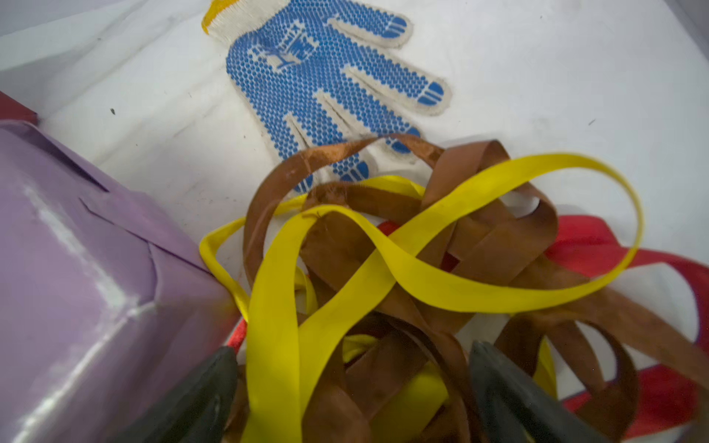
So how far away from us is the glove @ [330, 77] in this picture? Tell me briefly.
The glove @ [330, 77] lies at roughly 18.9 centimetres from the camera.
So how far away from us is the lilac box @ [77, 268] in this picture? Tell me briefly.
The lilac box @ [77, 268] lies at roughly 8.4 centimetres from the camera.
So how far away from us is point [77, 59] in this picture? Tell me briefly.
Point [77, 59] lies at roughly 25.7 centimetres from the camera.
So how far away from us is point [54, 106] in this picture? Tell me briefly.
Point [54, 106] lies at roughly 23.9 centimetres from the camera.
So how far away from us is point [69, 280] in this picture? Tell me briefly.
Point [69, 280] lies at roughly 8.2 centimetres from the camera.
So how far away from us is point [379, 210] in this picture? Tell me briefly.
Point [379, 210] lies at roughly 14.5 centimetres from the camera.
